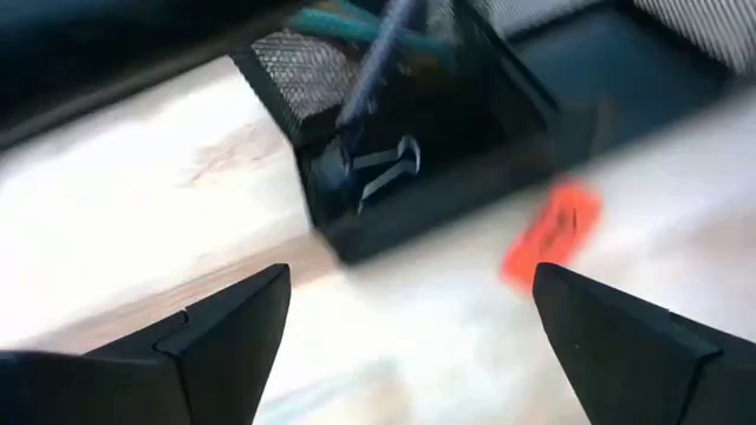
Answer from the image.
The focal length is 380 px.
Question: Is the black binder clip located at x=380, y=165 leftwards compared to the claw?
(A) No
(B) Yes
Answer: (B)

